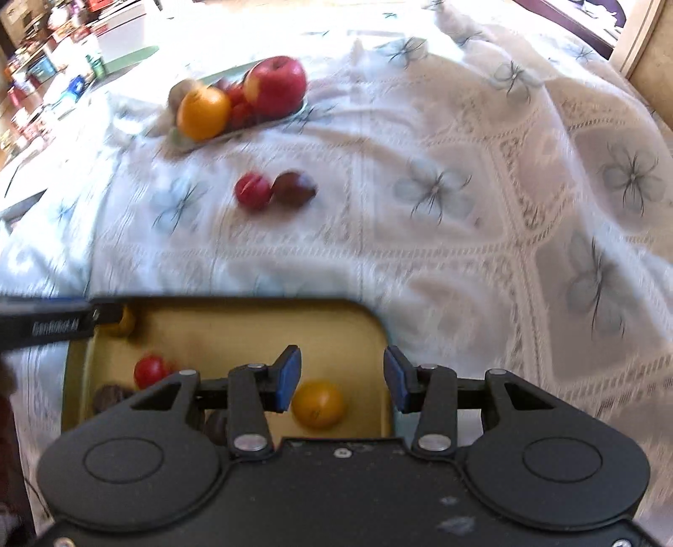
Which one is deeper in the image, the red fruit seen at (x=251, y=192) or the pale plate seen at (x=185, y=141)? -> the pale plate
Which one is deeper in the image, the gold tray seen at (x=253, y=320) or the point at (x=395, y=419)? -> the gold tray seen at (x=253, y=320)
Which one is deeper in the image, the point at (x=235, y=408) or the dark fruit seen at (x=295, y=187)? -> the dark fruit seen at (x=295, y=187)
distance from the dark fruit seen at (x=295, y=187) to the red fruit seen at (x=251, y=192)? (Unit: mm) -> approx. 40 millimetres
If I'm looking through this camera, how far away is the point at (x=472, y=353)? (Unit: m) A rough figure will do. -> approx. 0.21 metres
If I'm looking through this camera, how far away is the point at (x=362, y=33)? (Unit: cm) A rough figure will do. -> approx. 43 centimetres
